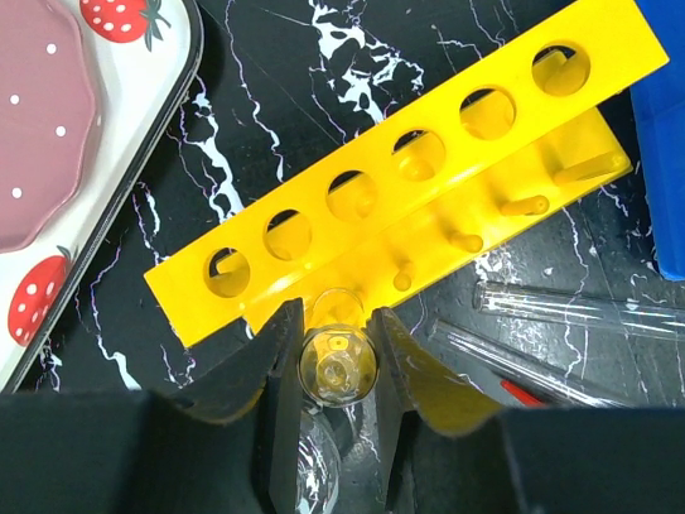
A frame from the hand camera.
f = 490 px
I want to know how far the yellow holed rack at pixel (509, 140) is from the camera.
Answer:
The depth of the yellow holed rack at pixel (509, 140) is 19.4 centimetres.
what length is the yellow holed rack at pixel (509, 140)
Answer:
The overall length of the yellow holed rack at pixel (509, 140) works out to 22.6 centimetres.
